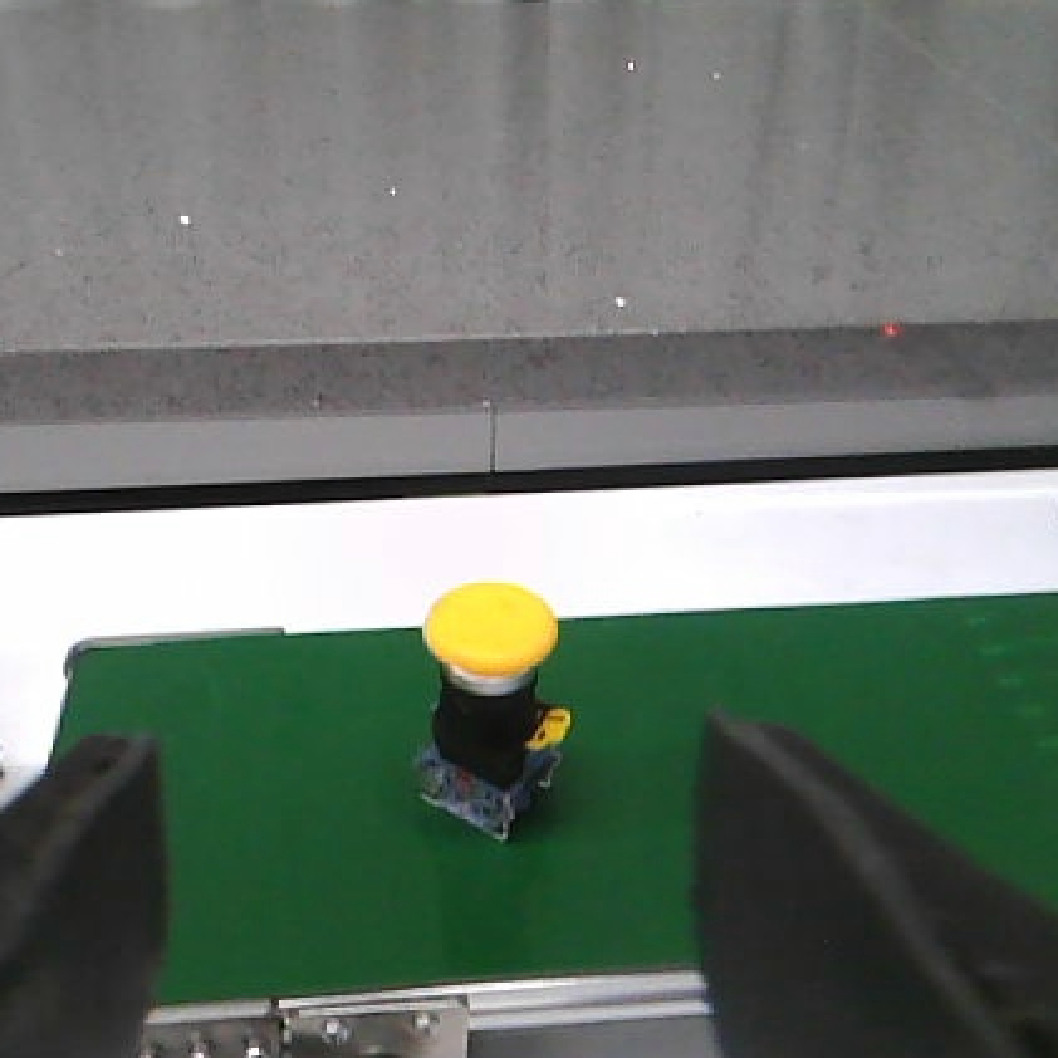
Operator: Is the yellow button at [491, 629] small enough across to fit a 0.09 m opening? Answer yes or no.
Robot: yes
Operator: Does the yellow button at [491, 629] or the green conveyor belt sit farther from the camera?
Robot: the green conveyor belt
